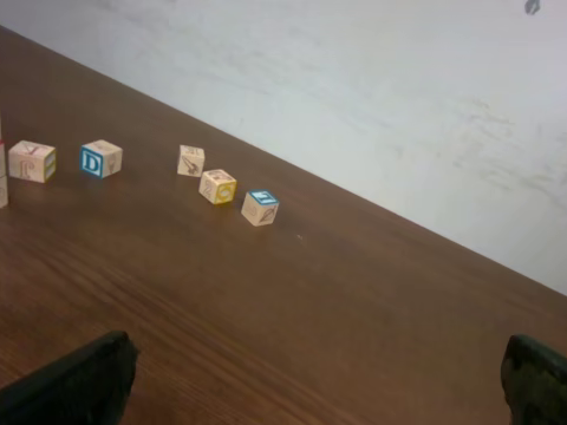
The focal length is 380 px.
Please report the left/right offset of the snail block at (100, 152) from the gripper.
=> Left by 24.2 cm
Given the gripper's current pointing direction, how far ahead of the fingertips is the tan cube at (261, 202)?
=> 34.1 cm
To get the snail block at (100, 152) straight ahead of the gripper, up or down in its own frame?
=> Down
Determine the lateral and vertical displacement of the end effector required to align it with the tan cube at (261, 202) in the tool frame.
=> Left by 6.7 cm; down by 10.6 cm
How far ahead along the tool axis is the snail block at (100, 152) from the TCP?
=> 33.9 cm
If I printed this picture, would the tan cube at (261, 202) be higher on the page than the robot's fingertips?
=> Yes
